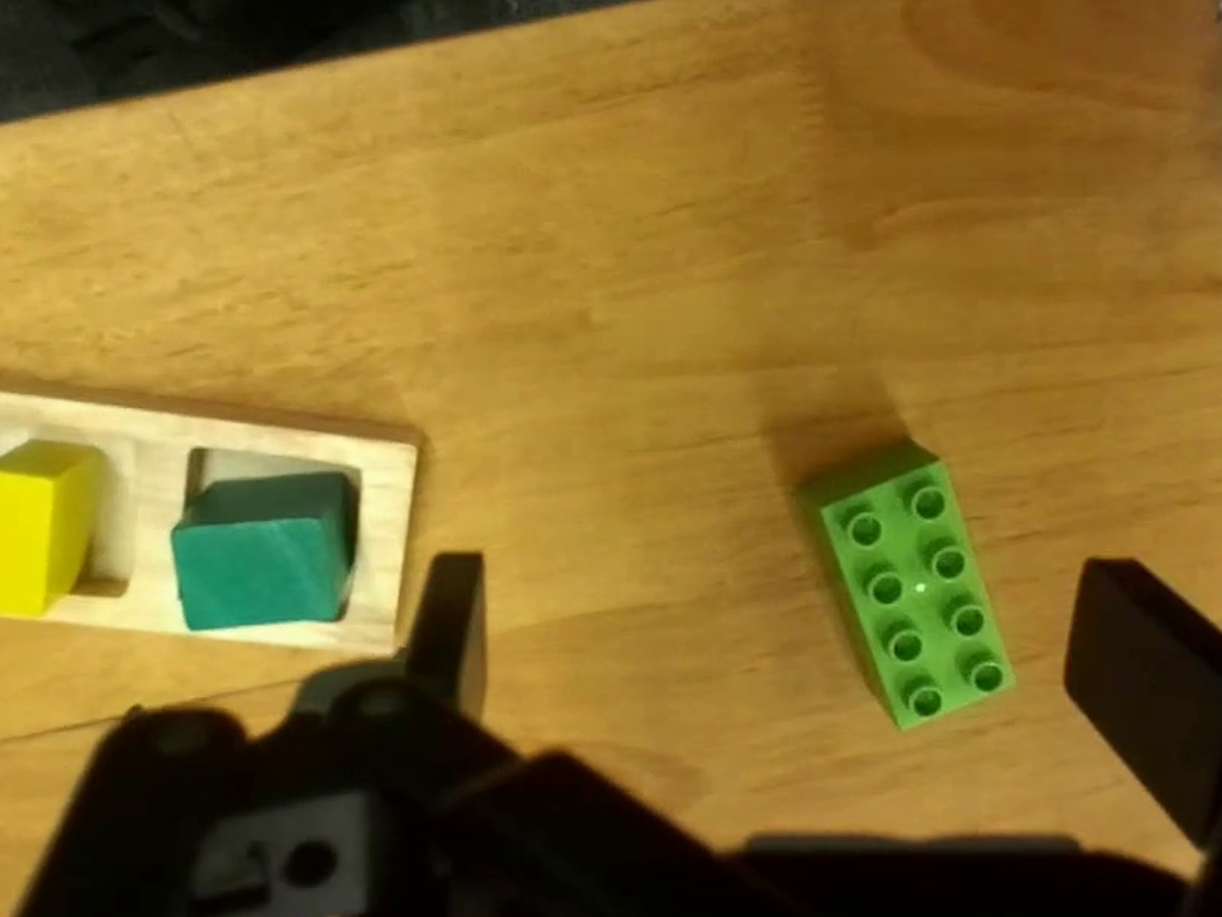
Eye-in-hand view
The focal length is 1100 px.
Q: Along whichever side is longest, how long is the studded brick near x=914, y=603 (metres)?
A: 0.066
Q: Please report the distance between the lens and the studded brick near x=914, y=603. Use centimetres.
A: 26.5
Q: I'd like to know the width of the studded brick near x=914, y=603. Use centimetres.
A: 3.1
